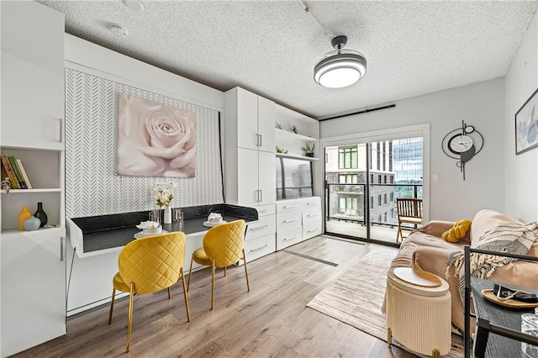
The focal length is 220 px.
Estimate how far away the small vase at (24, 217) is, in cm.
163.6
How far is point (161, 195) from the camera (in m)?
2.43
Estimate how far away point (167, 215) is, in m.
2.48
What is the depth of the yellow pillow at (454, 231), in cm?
249.6
